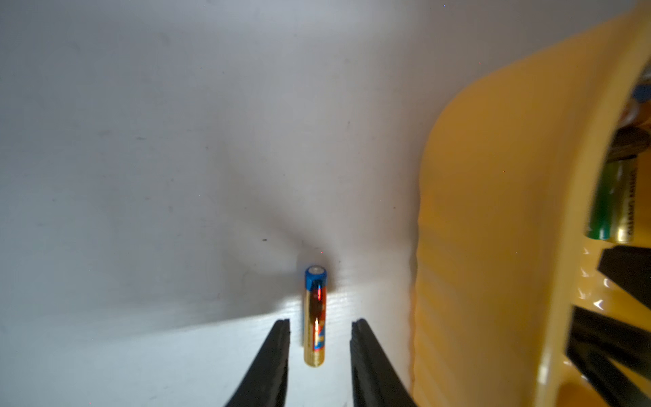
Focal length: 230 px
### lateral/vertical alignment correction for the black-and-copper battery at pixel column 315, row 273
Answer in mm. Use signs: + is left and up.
+3, +17

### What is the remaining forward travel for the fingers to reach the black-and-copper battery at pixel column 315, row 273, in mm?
12

